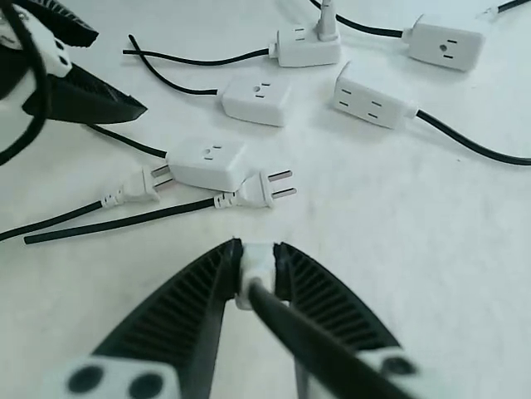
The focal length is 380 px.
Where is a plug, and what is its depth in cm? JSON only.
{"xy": [251, 99], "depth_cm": 25.7}
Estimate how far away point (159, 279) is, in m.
0.219
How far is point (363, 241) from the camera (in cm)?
21.3
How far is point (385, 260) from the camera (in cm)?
20.6
